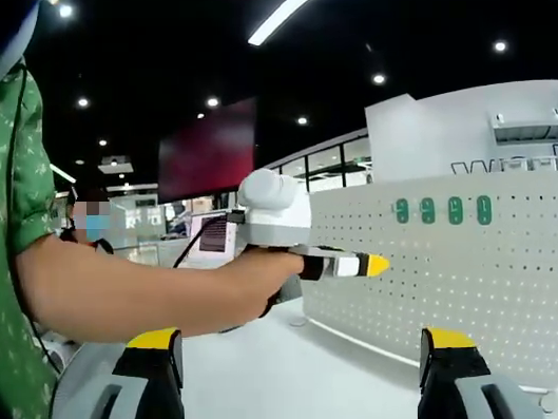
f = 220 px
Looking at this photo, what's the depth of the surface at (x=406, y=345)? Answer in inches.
~13.1 inches
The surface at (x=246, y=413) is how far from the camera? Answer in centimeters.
~25.0 centimeters
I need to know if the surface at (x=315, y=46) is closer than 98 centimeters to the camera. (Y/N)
N
